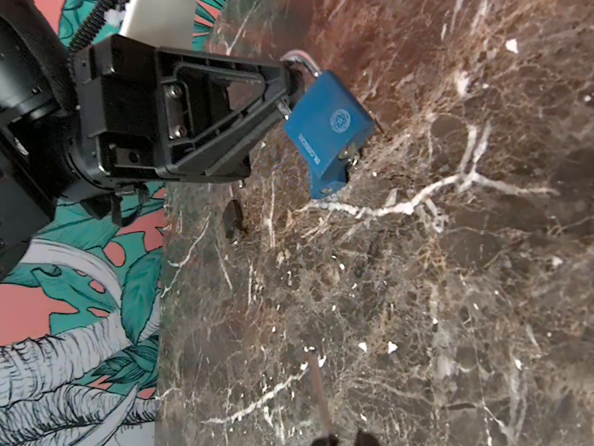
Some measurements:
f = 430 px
Check whether the distance from the camera to the spot at pixel <480, 309> exceeds 100mm. Return a boolean.
True

Check whether the distance from the camera to the spot at pixel <318, 80> exceeds 94mm. Return a boolean.
True

Check whether the distance from the camera to the spot at pixel <548, 10> exceeds 80mm. Return a boolean.
True

